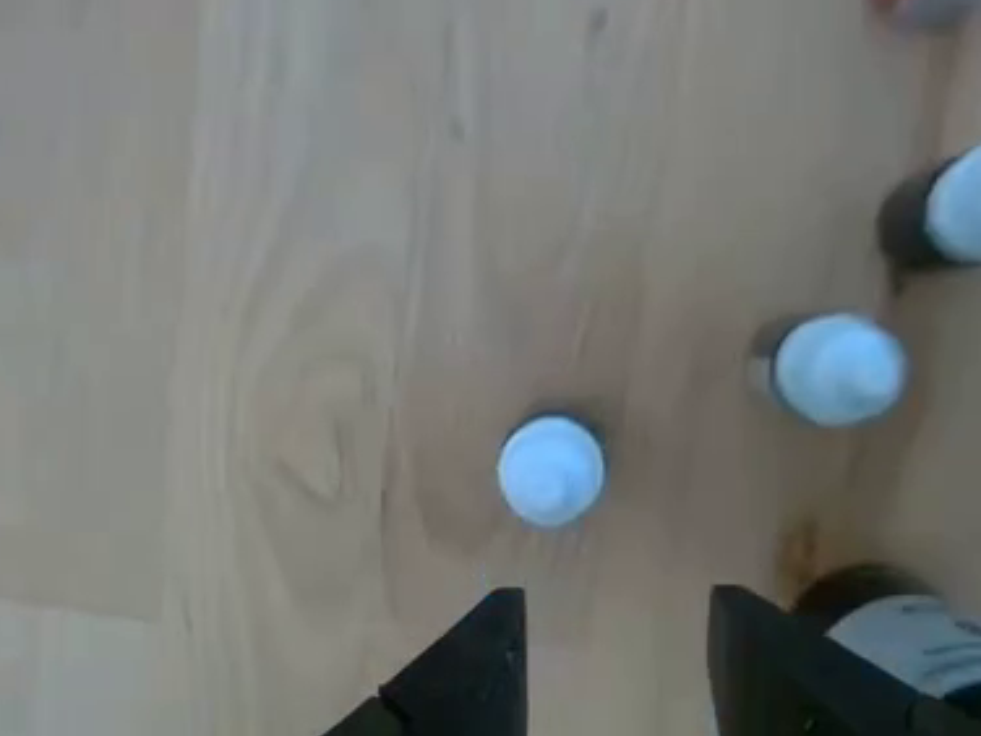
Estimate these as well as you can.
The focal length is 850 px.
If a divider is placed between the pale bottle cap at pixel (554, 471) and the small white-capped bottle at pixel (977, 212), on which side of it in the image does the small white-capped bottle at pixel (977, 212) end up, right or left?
Right
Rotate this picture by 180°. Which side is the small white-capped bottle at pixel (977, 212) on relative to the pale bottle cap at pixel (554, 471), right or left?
Left
